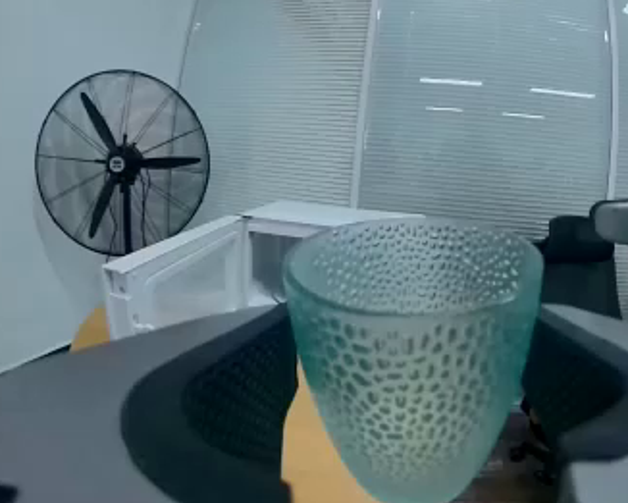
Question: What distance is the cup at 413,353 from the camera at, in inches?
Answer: 2.4

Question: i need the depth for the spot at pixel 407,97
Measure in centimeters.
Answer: 100.9

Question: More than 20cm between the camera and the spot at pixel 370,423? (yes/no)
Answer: No.

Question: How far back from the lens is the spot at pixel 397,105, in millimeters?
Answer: 1033

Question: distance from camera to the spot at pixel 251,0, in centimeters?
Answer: 116.3

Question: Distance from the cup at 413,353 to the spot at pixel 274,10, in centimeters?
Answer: 159.2

